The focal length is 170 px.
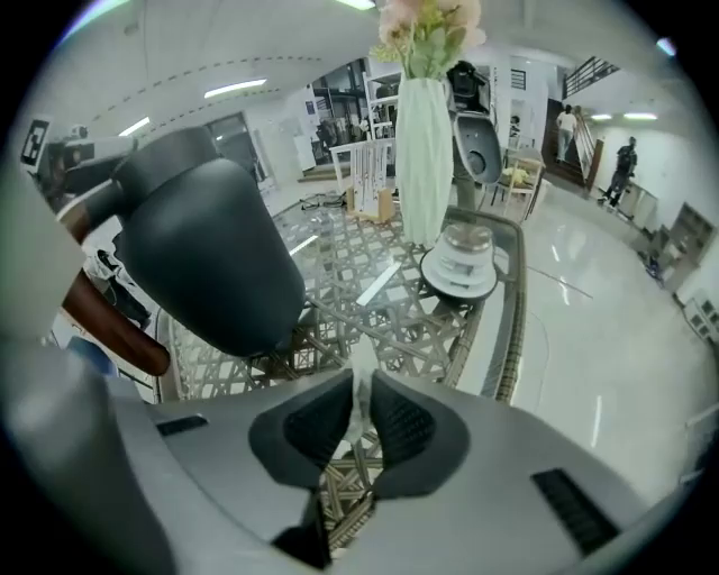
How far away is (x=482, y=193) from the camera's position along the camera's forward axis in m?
1.951

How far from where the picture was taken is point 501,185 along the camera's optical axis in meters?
1.171

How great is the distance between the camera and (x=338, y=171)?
6.906 ft

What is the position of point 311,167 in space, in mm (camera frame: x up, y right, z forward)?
(3794, -1616, 4523)

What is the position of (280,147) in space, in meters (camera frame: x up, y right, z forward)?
(3.888, -2.282, 3.580)

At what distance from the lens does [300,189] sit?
364.5 cm

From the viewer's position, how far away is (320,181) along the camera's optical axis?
383.4cm

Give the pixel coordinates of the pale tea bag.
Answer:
[357, 405]

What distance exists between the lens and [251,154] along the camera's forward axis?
11.772 feet

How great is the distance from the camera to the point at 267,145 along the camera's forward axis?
333.2 centimetres

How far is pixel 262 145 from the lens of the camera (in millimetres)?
3248
